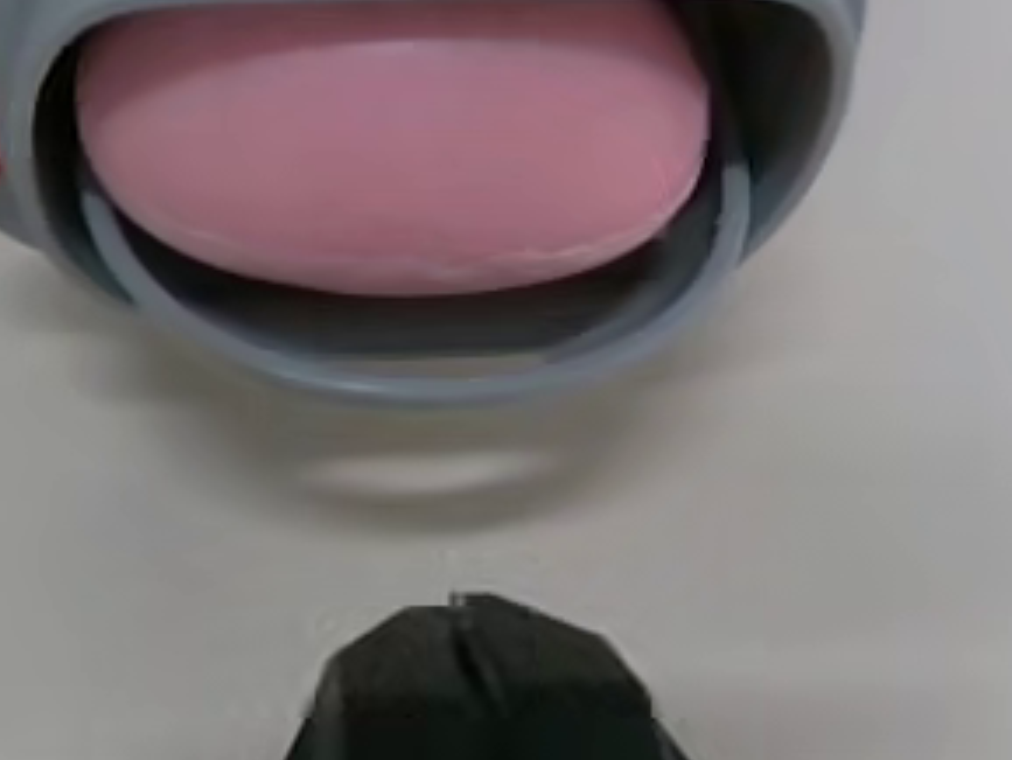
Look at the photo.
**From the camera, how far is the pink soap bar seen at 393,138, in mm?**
87 mm

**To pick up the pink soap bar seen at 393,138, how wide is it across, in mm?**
19 mm

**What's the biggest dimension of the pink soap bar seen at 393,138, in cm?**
4.2 cm

